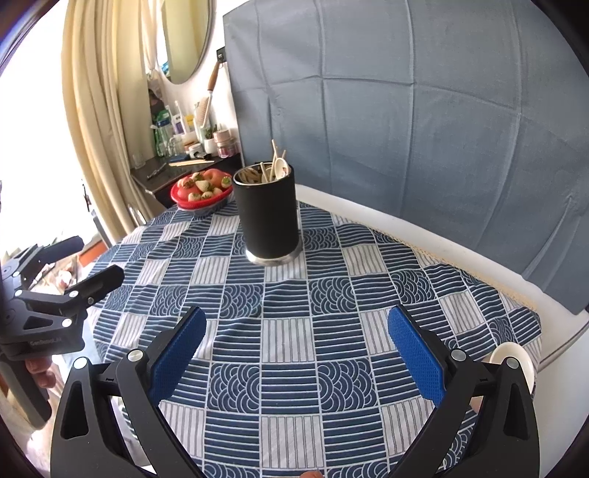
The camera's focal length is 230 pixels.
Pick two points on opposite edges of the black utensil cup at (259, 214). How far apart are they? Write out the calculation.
Real size: about 9.9 cm
Edge pixels: (239, 217), (296, 211)
Apparent size = sqrt((296 - 239)^2 + (217 - 211)^2) = 57 px
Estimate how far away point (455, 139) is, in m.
0.298
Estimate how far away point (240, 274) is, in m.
0.410
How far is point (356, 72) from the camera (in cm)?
35.0
